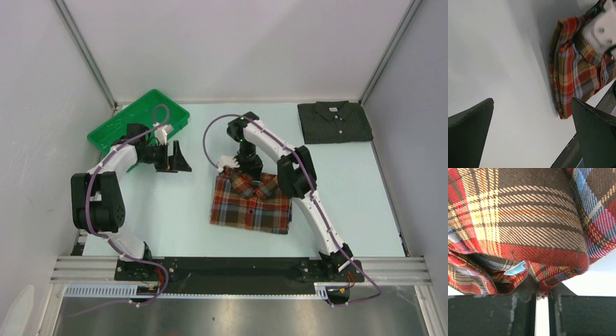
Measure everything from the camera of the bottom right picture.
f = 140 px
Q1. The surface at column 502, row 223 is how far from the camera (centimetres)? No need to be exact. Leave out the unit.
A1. 7

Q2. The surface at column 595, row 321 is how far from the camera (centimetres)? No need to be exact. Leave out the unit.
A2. 3

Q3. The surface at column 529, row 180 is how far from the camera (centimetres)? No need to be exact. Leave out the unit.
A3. 7

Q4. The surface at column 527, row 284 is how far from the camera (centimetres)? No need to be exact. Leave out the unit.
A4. 9

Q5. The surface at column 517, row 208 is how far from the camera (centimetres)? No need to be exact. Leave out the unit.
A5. 7

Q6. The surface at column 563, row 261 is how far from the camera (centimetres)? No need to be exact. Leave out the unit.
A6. 7

